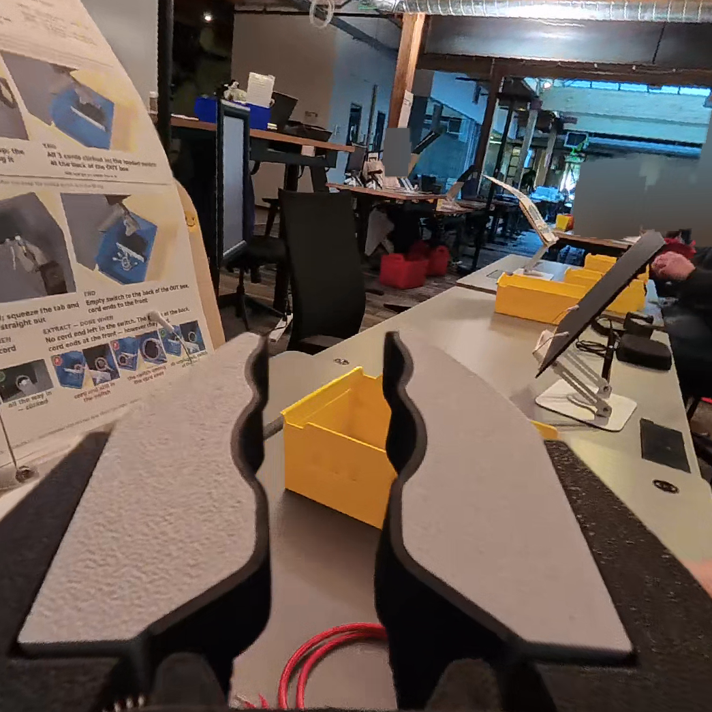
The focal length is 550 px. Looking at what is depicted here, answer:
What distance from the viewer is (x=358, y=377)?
0.788 m

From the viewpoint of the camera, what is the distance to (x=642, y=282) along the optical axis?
6.663 feet

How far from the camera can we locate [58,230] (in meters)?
0.432

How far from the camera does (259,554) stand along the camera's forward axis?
7.1 centimetres

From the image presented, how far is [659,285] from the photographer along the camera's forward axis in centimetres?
244.9

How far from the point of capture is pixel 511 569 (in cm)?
7.1

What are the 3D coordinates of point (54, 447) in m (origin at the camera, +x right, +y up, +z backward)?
(-0.230, -0.072, -0.404)

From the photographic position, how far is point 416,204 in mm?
5040

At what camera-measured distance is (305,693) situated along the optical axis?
1.321 ft

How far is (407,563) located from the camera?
7.1cm

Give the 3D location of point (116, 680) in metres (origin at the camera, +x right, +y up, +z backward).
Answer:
(-0.027, -0.036, -0.058)

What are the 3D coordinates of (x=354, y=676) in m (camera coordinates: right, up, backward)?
(-0.002, -0.256, -0.425)
